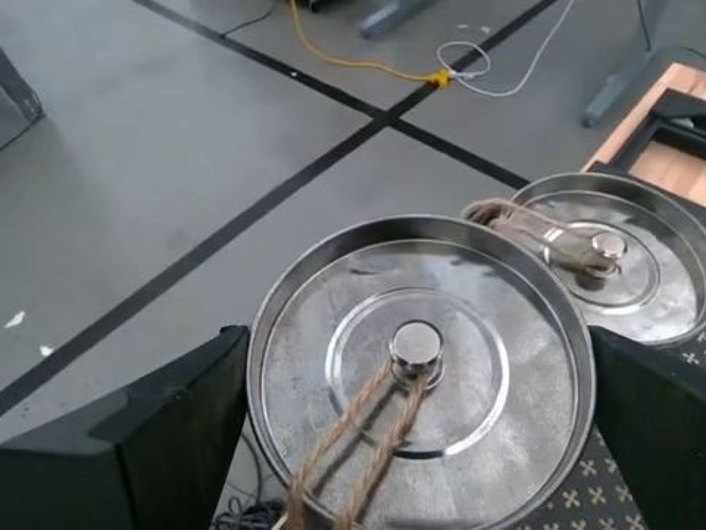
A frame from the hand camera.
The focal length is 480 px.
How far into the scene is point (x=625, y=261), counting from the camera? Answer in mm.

approximately 162mm

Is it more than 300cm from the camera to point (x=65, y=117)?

no

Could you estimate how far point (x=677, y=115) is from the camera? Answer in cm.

approximately 52.6cm

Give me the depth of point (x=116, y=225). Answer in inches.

approximately 66.2in

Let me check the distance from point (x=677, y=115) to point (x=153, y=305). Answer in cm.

approximately 138.1cm

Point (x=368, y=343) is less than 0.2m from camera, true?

yes

